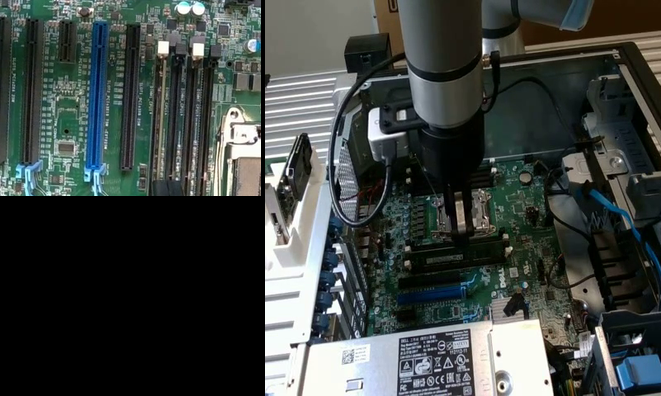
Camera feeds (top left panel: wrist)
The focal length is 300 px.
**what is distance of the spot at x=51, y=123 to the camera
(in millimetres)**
approx. 198 mm

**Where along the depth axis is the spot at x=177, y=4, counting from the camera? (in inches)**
approx. 7.4 in

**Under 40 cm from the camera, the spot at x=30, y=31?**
yes

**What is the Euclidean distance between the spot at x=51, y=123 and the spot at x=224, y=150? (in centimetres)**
approx. 11.3 cm

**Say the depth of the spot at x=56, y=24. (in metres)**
approx. 0.191 m

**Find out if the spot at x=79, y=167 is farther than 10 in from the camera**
no

